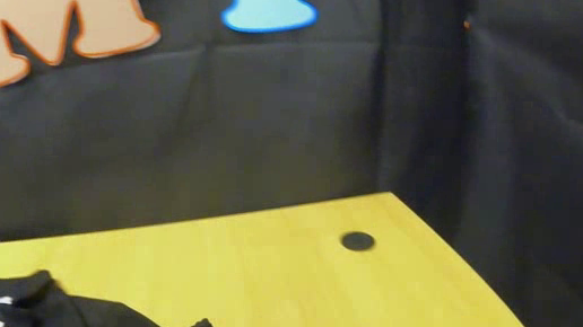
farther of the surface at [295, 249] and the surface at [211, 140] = the surface at [211, 140]
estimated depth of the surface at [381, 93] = 0.729 m
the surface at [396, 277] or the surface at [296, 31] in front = the surface at [396, 277]
